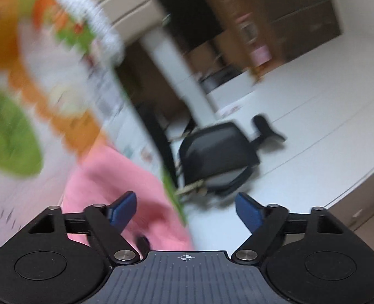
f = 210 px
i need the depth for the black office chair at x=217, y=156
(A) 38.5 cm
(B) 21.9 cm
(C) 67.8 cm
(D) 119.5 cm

(D)

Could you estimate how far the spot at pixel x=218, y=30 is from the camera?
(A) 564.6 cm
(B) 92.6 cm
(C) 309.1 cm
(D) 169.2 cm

(D)

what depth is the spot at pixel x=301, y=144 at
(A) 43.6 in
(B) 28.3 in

(A)

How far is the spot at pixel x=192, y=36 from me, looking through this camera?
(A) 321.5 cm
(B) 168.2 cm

(B)

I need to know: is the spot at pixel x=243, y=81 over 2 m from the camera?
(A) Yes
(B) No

(B)

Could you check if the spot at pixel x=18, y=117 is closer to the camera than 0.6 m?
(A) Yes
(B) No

(A)

